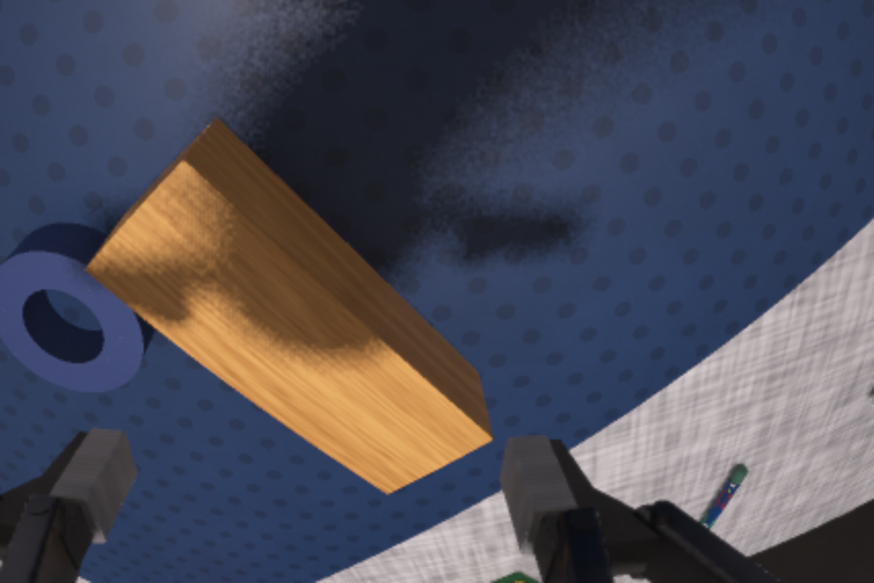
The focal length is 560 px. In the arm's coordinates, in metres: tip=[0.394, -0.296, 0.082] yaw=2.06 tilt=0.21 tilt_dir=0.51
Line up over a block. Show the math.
Block: pixel (292, 315)
Spot straight below the gripper: (325, 302)
Error right in the picture ≈ -0.009 m
Error up in the picture ≈ -0.004 m
Picture right, in the arm's axes = (cos(yaw), sin(yaw)) = (cos(2.06), sin(2.06)) = (-0.470, 0.883)
Picture up, in the arm's axes = (-sin(yaw), cos(yaw)) = (-0.883, -0.470)
Move = error right × picture right + error up × picture up = -0.009 × (-0.470, 0.883) + (-0.004) × (-0.883, -0.470) = (0.008, -0.006) m
New position = tip + move = (0.394, -0.296) + (0.008, -0.006) = (0.402, -0.302) m
Distance to move = √(0.008² + (-0.006)²) = 0.010 m
Already lined up (within 0.02 m)? 0.010 < 0.02, so yes
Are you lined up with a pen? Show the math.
Pen: pixel (725, 495)
Spot straight below the gripper: (325, 302)
Error right in the picture ≈ 0.219 m
Error up in the picture ≈ -0.162 m
Picture right, in the arm's axes = (cos(yaw), sin(yaw)) = (cos(2.06), sin(2.06)) = (-0.470, 0.883)
Picture up, in the arm's axes = (-sin(yaw), cos(yaw)) = (-0.883, -0.470)
Move = error right × picture right + error up × picture up = 0.219 × (-0.470, 0.883) + (-0.162) × (-0.883, -0.470) = (0.040, 0.270) m
New position = tip + move = (0.394, -0.296) + (0.040, 0.270) = (0.434, -0.026) m
Distance to move = √(0.040² + 0.270²) = 0.273 m
Lined up (within 0.02 m)? 0.273 ≥ 0.02, so no
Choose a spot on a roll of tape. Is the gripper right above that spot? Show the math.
Roll of tape: pixel (54, 333)
Spot straight below the gripper: (325, 302)
Error right in the picture ≈ -0.104 m
Error up in the picture ≈ -0.032 m
Picture right, in the arm's axes = (cos(yaw), sin(yaw)) = (cos(2.06), sin(2.06)) = (-0.470, 0.883)
Picture up, in the arm's axes = (-sin(yaw), cos(yaw)) = (-0.883, -0.470)
Move = error right × picture right + error up × picture up = -0.104 × (-0.470, 0.883) + (-0.032) × (-0.883, -0.470) = (0.077, -0.077) m
New position = tip + move = (0.394, -0.296) + (0.077, -0.077) = (0.471, -0.373) m
Distance to move = √(0.077² + (-0.077)²) = 0.109 m
Lined up (within 0.02 m)? 0.109 ≥ 0.02, so no
